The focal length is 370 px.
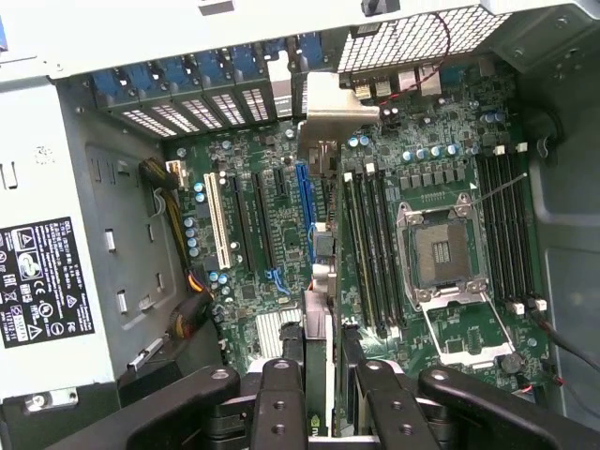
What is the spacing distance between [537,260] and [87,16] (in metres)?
0.391

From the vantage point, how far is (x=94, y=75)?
0.209 metres

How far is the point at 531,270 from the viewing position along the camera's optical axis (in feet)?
1.112

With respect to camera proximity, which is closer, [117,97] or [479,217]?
[117,97]

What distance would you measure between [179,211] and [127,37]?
16.8cm

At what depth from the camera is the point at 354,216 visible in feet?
1.101

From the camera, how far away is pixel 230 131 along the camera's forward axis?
0.336 m

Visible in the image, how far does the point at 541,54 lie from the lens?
0.847 feet

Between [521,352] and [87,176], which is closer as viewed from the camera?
[87,176]

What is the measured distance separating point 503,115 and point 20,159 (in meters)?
0.365

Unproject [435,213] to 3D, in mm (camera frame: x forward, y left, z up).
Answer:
(338, -125, 15)

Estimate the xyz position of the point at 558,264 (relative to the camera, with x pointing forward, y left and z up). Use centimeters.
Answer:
(32.2, -22.8, -3.1)

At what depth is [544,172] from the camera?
32.4cm

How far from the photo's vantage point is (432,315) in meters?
0.345

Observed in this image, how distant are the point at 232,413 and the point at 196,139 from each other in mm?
284

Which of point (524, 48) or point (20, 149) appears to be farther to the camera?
point (524, 48)

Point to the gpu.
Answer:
(330, 114)

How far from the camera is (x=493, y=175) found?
0.334 meters
